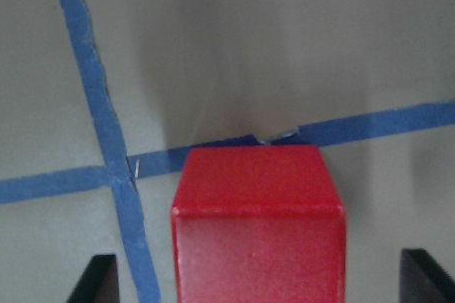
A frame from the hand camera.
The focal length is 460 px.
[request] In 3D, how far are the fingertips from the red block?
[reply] 1.5 in
